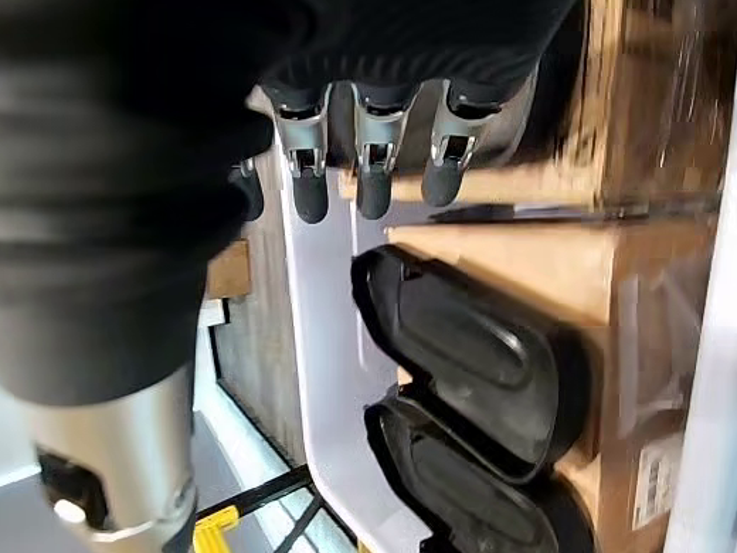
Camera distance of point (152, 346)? around 6.1 centimeters
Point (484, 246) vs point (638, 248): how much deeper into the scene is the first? around 7.9 centimeters
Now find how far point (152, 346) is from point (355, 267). around 43.5 centimeters
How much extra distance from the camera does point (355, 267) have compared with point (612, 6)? around 24.5 centimeters
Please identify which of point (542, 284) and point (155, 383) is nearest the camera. point (155, 383)
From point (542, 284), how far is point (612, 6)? around 18.1 centimeters
